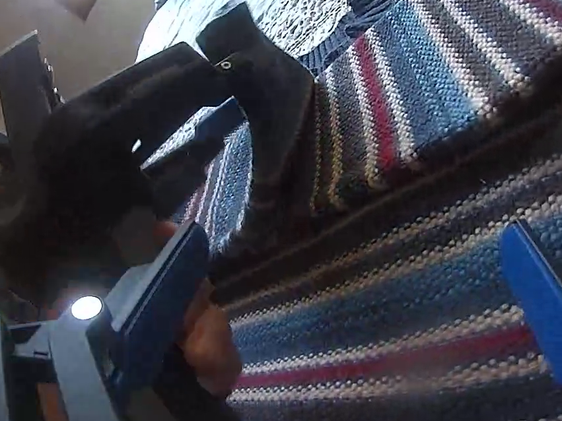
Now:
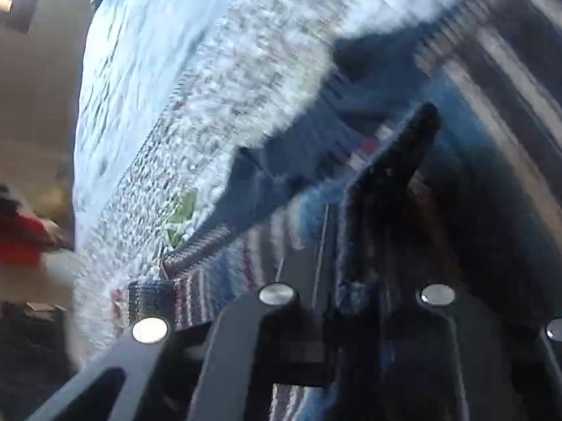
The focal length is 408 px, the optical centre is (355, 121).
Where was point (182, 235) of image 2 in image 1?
hidden
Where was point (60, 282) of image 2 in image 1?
hidden
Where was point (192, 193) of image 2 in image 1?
hidden
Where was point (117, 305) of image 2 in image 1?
hidden
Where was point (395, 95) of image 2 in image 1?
[379, 15]
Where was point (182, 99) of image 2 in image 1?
hidden
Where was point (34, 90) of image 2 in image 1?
[78, 76]
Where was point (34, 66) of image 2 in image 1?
[83, 53]
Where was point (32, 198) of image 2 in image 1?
hidden
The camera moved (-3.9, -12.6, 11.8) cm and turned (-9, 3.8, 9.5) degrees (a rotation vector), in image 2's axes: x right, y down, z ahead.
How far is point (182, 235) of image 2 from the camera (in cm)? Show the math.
Match in image 1: hidden, so can't triangulate
Depth ≈ 36.5 cm
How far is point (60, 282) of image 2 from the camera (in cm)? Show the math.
Match in image 1: hidden, so can't triangulate
Depth ≈ 179.6 cm
